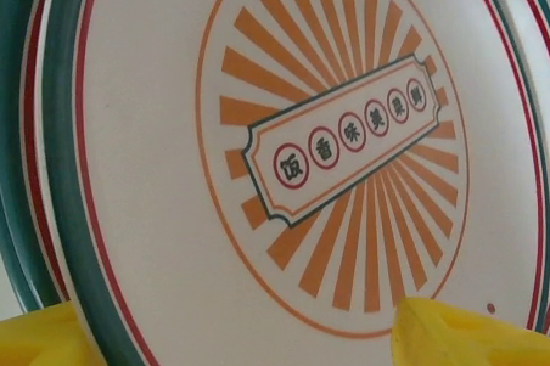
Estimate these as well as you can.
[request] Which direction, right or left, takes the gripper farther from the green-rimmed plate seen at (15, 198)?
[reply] right
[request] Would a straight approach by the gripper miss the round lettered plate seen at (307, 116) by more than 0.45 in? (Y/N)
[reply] Y
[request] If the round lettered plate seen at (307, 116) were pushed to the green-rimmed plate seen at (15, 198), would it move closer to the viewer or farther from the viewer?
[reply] closer
